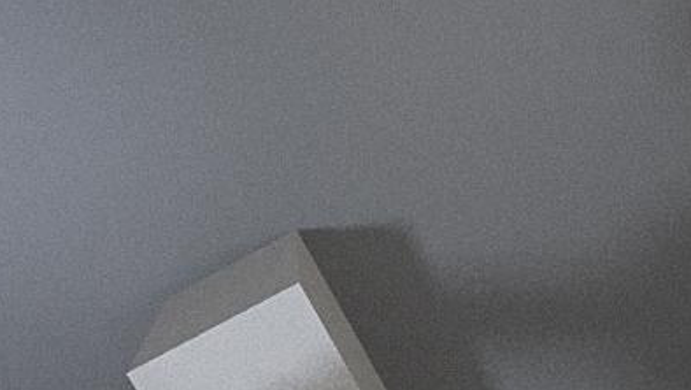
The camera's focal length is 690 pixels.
distance camera to the spot at pixel column 71, row 129 (mm): 213
the spot at pixel column 393, row 88 z distance from camera (mm): 220
distance from camera to the spot at pixel column 660, row 169 (mm): 231
depth of the spot at pixel column 104, row 190 (mm): 217
the spot at pixel column 393, row 88 to the spot at pixel column 558, row 271 straight line (mm): 80
the spot at pixel column 53, row 359 camera distance (mm): 225
